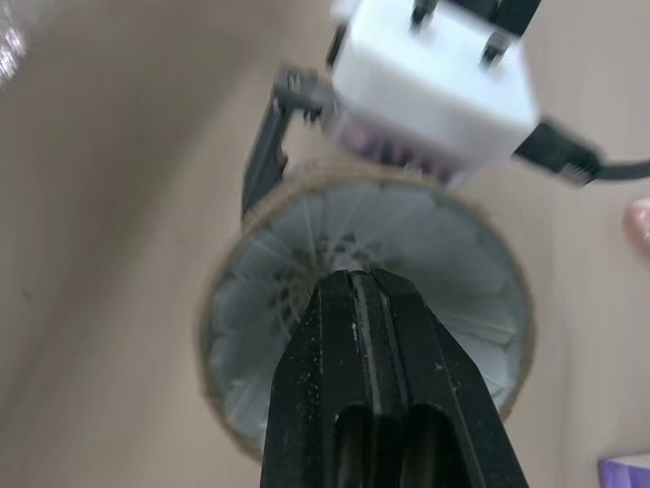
Would you say the shuttlecock at (457, 295) is behind pixel (625, 456), depth-wise, from the camera's view?
No.
I'd like the distance from the camera to pixel (458, 295). Use inches.
3.7 inches.
What is the depth value of pixel (183, 177) in inches?
8.3 inches.
please estimate depth for pixel (450, 80)
Use inches.
3.3 inches.
Is the gap between the camera and pixel (259, 264) smaller than 7 inches?
Yes.
From the camera, how far is pixel (304, 372) in inches?
2.5 inches.
From the camera, how far is pixel (309, 206) in inches?
3.5 inches.
What is the true 3D distance from the shuttlecock at (457, 295) to pixel (625, 456) in inches?
10.7 inches.
